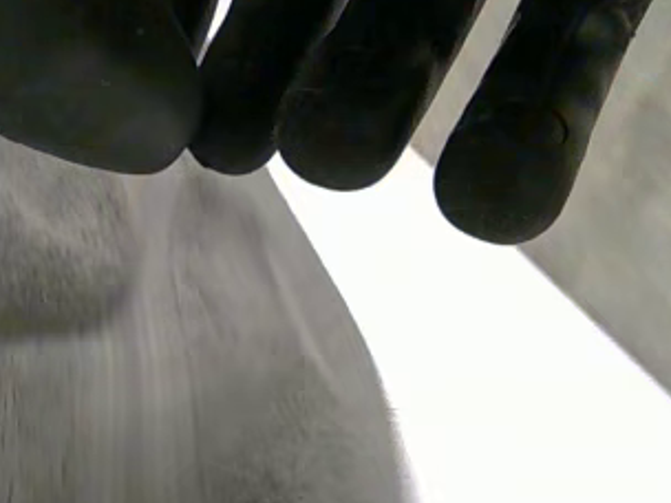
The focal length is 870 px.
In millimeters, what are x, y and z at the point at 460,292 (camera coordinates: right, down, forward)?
(64, 21, 469)

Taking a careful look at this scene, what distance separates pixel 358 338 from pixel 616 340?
251mm

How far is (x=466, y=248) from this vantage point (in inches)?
20.95

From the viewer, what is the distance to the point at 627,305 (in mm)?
550

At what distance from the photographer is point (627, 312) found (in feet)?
1.804

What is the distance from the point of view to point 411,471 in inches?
12.13

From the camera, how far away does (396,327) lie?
0.390 m

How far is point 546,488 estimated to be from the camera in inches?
13.93

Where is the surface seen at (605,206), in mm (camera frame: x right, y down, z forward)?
(164, -28, 557)

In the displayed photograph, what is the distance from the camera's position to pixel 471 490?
1.056 ft

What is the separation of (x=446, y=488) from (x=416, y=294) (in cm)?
13.6

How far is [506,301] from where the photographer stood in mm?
499

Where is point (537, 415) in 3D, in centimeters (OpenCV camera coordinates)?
(8.9, 7.4, 40.4)

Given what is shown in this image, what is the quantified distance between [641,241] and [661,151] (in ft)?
0.179

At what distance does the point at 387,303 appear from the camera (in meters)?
0.407
